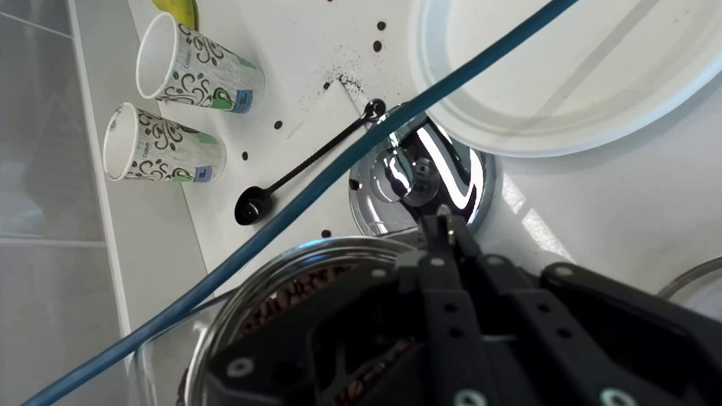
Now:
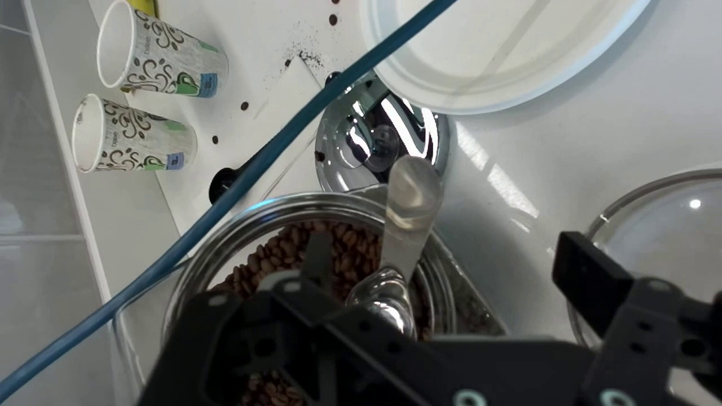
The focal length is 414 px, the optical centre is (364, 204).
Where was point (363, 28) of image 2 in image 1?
[410, 60]
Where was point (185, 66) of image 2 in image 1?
[222, 81]
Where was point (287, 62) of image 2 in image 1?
[326, 85]
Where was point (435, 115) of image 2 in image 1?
[481, 153]
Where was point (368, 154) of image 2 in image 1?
[407, 190]
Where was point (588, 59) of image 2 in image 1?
[659, 112]
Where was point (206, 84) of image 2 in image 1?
[241, 100]
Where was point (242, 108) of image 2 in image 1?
[276, 127]
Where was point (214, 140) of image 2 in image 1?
[244, 156]
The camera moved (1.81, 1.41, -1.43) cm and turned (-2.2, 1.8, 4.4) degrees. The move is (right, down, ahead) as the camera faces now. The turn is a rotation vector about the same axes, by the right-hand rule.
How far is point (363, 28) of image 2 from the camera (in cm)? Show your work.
In image 1: (410, 60)
Lens distortion: small
With the camera's turn undone = (410, 60) rotated by (2.2, -1.8, -4.4) degrees = (386, 40)
Parallax in x = 386 - 363 = 23 px
Pixels from centre = 386 - 364 = 22 px
Depth = (focal length * move right - pixels from centre * move ahead) / parallax = (414 * 1.81 - 22 * (-1.43)) / 23 = (749.34 - (-31.46)) / 23 = 780.8 / 23 = 33.9 cm
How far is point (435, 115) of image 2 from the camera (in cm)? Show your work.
In image 1: (481, 153)
Lens distortion: small
With the camera's turn undone = (481, 153) rotated by (2.2, -1.8, -4.4) degrees = (463, 129)
Parallax in x = 463 - 435 = 28 px
Pixels from centre = 463 - 364 = 99 px
Depth = (focal length * move right - pixels from centre * move ahead) / parallax = (414 * 1.81 - 99 * (-1.43)) / 28 = (749.34 - (-141.57)) / 28 = 890.91 / 28 = 31.8 cm
